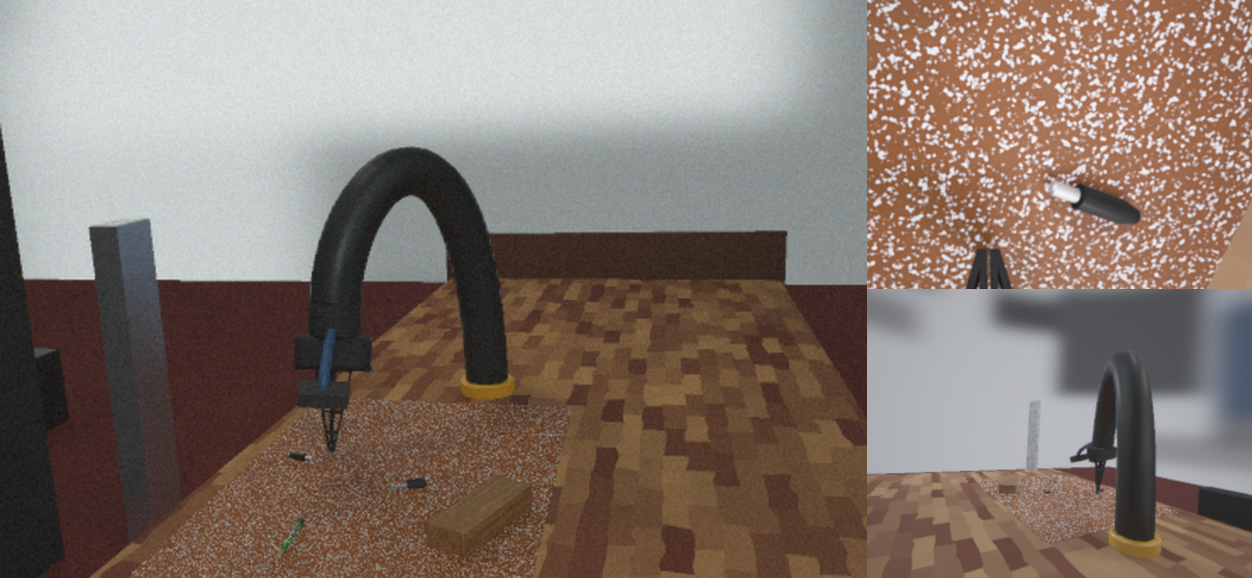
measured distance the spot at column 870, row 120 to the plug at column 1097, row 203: 8 centimeters
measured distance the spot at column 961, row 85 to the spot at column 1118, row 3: 6 centimeters
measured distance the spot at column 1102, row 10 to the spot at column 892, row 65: 7 centimeters
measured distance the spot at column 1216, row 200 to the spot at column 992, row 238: 9 centimeters
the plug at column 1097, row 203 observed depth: 11 centimeters
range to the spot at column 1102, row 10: 10 centimeters
